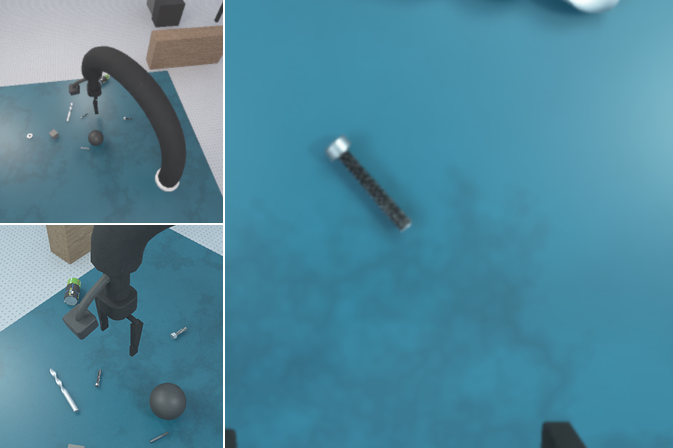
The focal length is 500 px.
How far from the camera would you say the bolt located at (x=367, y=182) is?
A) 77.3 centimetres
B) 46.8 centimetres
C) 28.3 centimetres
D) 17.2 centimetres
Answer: D) 17.2 centimetres
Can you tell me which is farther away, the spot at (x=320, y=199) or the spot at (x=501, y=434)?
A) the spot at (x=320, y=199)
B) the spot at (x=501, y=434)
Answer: B) the spot at (x=501, y=434)
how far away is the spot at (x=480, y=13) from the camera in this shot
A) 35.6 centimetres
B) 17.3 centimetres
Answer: B) 17.3 centimetres
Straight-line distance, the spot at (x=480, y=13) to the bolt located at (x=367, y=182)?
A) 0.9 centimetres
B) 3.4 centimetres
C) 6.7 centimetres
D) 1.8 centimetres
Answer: C) 6.7 centimetres
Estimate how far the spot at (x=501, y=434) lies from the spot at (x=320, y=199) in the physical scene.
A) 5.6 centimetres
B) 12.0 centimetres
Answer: B) 12.0 centimetres
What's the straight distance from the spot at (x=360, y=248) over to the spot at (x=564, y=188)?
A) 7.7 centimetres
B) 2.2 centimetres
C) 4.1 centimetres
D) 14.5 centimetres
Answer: A) 7.7 centimetres
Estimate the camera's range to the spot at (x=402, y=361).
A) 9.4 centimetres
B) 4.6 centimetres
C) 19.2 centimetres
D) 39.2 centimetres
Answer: C) 19.2 centimetres
